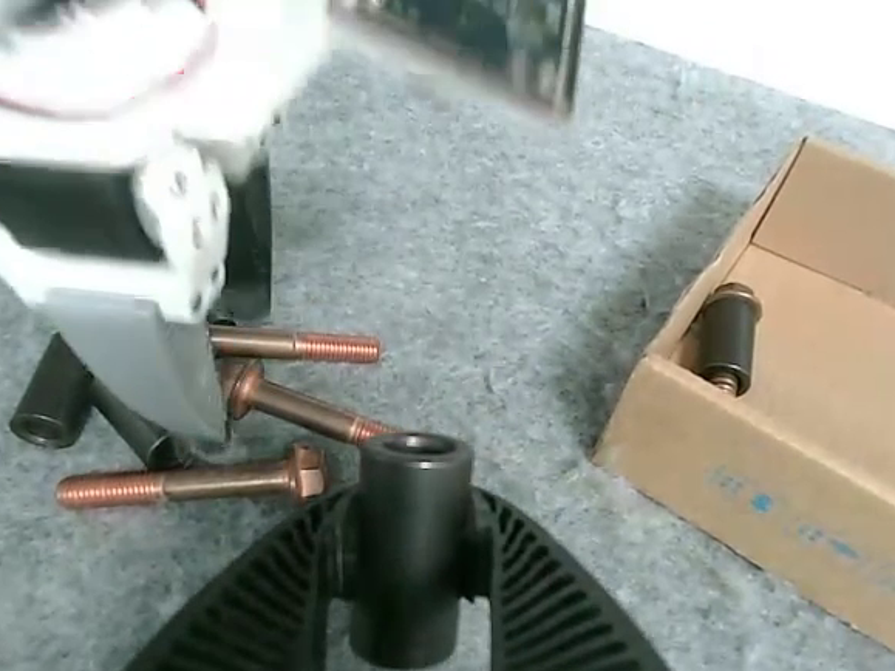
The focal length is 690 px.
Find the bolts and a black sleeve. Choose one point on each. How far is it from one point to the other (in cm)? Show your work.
Bolts: at (192, 484), depth ≈ 19.3 cm
Black sleeve: at (408, 574), depth ≈ 11.7 cm
Offset across the image ≈ 6.5 cm
Depth offset = 19.3 - 11.7 = 7.6 cm
Total distance = √(offset across the image² + depth offset²) = √(6.5² + 7.6²) = 10.0 cm
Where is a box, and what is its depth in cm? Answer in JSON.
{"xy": [803, 466], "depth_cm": 16.9}
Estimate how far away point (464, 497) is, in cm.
12.1
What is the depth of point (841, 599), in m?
0.19
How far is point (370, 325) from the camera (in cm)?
24.9
